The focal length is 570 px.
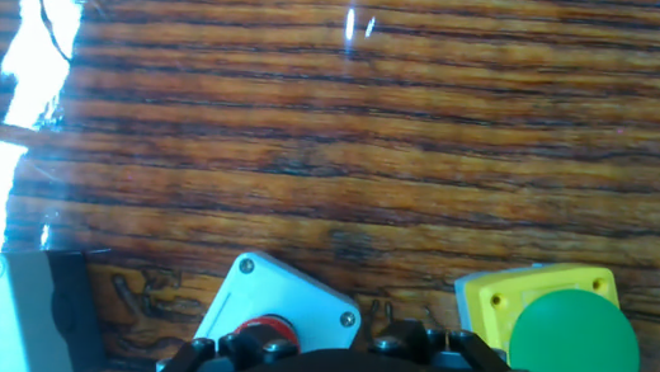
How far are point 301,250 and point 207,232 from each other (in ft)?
0.20

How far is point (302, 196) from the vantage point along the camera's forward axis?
367 millimetres

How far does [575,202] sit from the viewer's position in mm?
361

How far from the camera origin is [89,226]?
36.9 cm

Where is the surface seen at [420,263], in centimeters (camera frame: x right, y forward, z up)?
(5.7, 36.1, -4.9)

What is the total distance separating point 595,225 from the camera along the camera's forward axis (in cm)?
35.9

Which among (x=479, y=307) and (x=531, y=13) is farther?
(x=531, y=13)

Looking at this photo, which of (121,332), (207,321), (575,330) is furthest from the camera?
(121,332)

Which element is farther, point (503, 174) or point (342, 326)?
point (503, 174)

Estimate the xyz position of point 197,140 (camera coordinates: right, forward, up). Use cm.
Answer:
(-8.6, 37.2, 3.0)

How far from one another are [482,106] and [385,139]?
67mm

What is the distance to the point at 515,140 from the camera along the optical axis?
0.37 meters

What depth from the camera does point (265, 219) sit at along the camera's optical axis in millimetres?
366

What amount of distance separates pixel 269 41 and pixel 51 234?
185mm

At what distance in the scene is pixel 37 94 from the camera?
0.38m

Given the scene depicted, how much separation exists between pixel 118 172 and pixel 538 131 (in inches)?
10.67

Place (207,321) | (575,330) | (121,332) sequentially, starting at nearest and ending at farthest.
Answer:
(575,330), (207,321), (121,332)

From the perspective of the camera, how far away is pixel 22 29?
0.38 metres

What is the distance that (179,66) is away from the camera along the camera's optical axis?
0.38 meters

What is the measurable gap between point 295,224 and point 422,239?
81 millimetres

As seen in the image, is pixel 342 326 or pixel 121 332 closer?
pixel 342 326

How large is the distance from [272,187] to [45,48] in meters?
0.18

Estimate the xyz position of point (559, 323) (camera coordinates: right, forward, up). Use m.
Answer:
(0.109, 0.273, -0.065)
